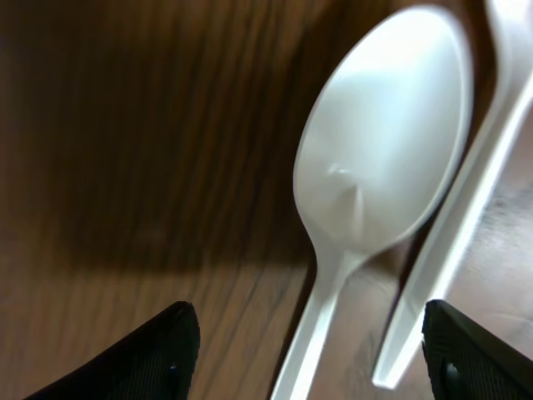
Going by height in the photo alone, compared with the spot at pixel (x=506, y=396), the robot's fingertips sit higher.
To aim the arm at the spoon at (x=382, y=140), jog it 2.1 cm right and 4.5 cm up.
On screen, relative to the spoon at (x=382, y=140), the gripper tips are lower.
